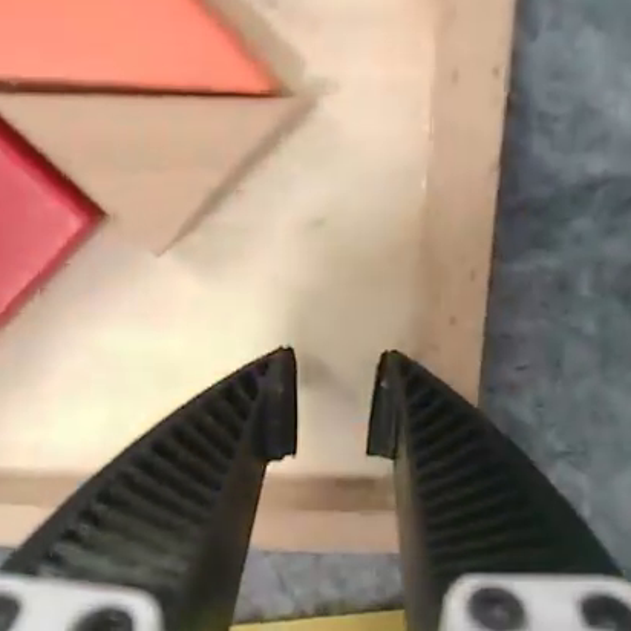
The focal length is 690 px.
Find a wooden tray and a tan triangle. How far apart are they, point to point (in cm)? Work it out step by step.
Wooden tray: at (345, 255), depth ≈ 12.0 cm
Tan triangle: at (155, 156), depth ≈ 11.1 cm
Difference across the image ≈ 3.4 cm
Depth difference = 12.0 − 11.1 = 0.9 cm
Total distance = √(difference across the image² + depth difference²) = √(3.4² + 0.9²) = 3.5 cm
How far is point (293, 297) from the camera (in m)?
0.124
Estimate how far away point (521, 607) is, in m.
0.073
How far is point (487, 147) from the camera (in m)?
0.108
